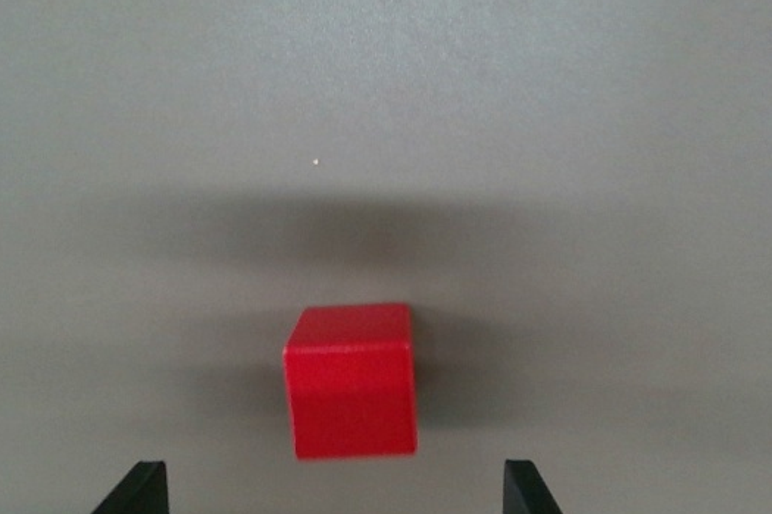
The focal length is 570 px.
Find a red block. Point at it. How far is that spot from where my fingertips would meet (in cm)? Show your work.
Where the fingertips would meet: at (336, 474), depth ~ 16.4 cm
Red block: at (346, 354), depth ~ 21.7 cm
Forward = object depth - fingertip depth = 21.7 - 16.4 = 5.3 cm
Right of the fingertips ~ 0.1 cm
Down from the fingertips ~ -2.6 cm
Straight-line distance = sqrt(forward**2 + right**2 + down**2) = sqrt(5.3**2 + 0.1**2 + (-2.6)**2) = 5.9 cm
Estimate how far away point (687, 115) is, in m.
0.237
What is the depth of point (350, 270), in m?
0.256
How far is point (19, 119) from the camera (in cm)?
24.3
